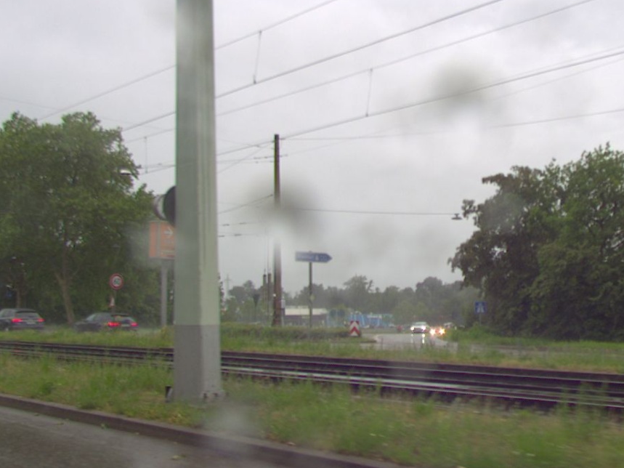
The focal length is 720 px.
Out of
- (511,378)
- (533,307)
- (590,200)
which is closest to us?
(511,378)

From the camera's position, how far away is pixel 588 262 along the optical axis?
38.2 meters

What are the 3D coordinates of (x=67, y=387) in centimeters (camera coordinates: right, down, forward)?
(-383, 239, 1197)

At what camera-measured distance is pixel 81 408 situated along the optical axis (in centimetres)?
980

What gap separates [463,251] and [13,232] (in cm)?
3760

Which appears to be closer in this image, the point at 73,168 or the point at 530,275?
the point at 530,275

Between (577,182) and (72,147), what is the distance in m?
42.0

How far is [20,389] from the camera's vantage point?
39.8 ft

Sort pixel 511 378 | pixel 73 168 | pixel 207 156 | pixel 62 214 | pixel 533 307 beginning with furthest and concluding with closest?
pixel 73 168
pixel 62 214
pixel 533 307
pixel 511 378
pixel 207 156

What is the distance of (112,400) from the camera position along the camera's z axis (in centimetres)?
990

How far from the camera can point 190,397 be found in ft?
30.5

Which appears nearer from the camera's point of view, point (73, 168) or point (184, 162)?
point (184, 162)

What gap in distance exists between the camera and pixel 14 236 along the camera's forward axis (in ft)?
209

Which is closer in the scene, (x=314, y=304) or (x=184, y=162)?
(x=184, y=162)

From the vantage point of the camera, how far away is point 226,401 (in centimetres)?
942

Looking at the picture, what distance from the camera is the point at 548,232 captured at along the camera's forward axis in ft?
151

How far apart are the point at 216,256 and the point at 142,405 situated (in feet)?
7.74

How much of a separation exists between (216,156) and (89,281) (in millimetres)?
68591

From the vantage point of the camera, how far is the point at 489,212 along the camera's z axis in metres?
48.5

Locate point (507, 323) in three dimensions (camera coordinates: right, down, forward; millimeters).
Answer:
(13003, 5704, 46606)

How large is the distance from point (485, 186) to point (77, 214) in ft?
109

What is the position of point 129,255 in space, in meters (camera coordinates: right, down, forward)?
(-16.15, 1.99, 68.22)

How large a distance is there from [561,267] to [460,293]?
45.3ft
